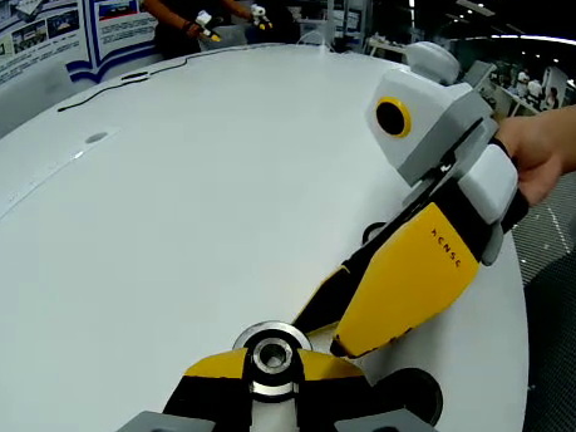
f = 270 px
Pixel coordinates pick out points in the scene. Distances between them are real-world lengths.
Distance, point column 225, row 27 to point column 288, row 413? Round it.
~171 cm
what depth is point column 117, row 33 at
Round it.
~144 cm
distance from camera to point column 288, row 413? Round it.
~11 cm
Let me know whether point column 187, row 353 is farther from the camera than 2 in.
yes
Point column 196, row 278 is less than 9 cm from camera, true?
no
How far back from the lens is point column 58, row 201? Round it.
~22 cm
